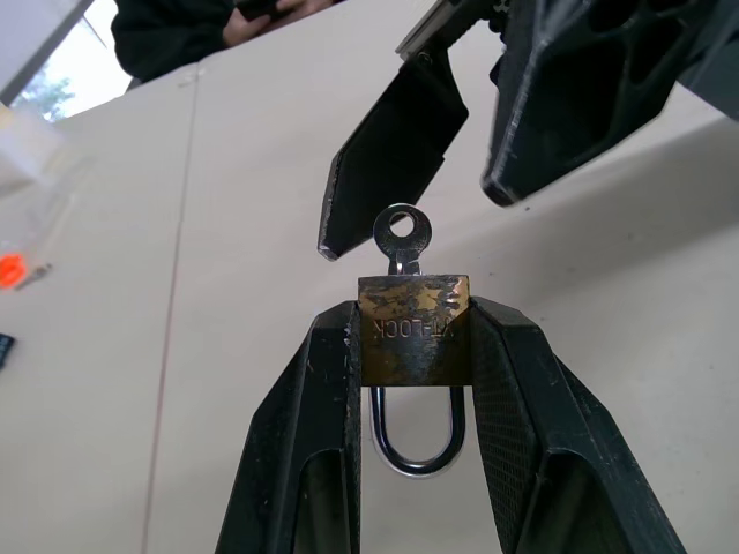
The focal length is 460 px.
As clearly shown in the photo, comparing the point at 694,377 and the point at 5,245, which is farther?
the point at 5,245

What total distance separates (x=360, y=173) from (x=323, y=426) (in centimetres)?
8.6

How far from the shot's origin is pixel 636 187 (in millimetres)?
246

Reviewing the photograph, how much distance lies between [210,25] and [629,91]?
95.3cm

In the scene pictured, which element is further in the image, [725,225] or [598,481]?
[725,225]

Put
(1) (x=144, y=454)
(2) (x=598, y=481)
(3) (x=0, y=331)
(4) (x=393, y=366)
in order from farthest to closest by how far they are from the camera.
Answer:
(3) (x=0, y=331) → (1) (x=144, y=454) → (4) (x=393, y=366) → (2) (x=598, y=481)

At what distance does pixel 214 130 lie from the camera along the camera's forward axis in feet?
1.453

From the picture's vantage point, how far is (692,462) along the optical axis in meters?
0.163

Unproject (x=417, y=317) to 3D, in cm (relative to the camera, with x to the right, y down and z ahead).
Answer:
(1.0, 0.8, 9.5)

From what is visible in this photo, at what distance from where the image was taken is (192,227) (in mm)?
351

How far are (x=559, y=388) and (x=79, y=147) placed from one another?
592 millimetres

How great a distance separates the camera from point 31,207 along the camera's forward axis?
1.461ft

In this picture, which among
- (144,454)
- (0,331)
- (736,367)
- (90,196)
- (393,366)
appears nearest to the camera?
(393,366)

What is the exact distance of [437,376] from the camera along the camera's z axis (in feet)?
0.303

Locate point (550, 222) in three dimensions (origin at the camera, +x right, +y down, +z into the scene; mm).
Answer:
(99, -31, 249)

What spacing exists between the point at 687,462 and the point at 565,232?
121mm

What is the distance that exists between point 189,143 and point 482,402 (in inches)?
17.18

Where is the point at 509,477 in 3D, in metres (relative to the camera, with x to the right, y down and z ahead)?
(0.021, 0.030, 0.068)

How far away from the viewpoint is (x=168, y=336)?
0.284m

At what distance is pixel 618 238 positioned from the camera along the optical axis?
23.0 cm

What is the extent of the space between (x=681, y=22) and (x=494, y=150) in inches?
1.34

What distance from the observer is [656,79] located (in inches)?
2.94

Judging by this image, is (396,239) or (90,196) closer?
(396,239)
